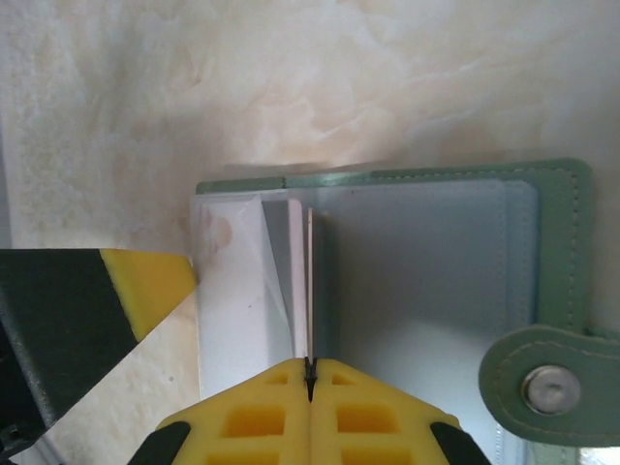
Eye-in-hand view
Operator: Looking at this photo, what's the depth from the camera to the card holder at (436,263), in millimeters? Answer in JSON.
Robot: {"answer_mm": 111}
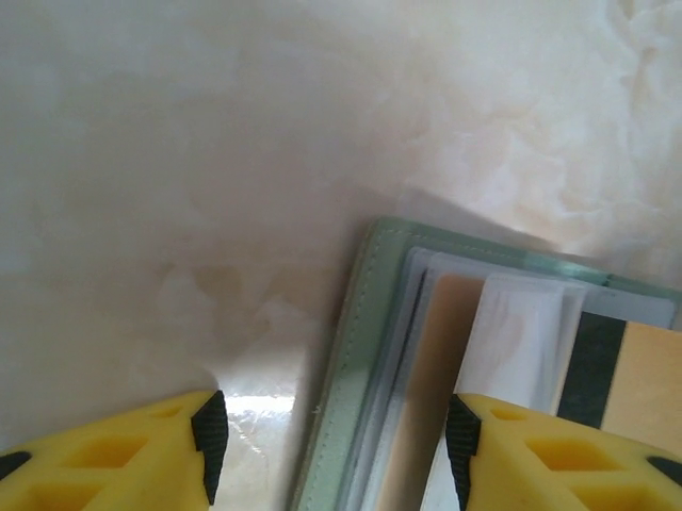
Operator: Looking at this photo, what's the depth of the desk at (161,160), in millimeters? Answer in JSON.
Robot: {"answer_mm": 77}
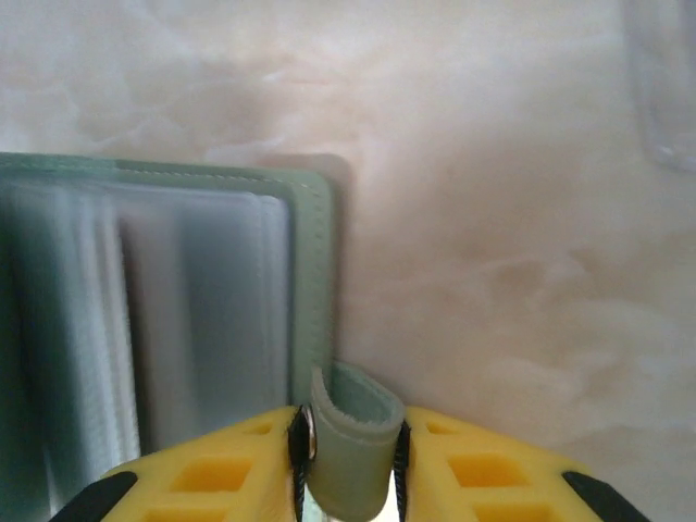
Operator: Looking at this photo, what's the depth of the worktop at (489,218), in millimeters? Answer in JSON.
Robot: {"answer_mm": 76}
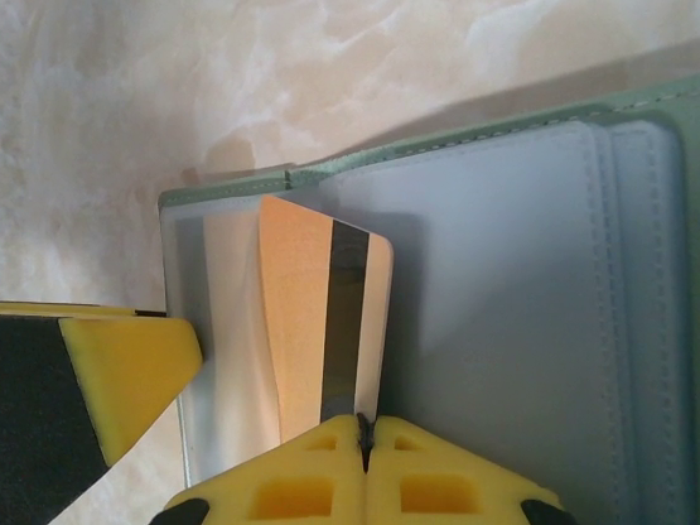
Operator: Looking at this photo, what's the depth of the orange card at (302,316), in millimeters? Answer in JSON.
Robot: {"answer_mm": 110}
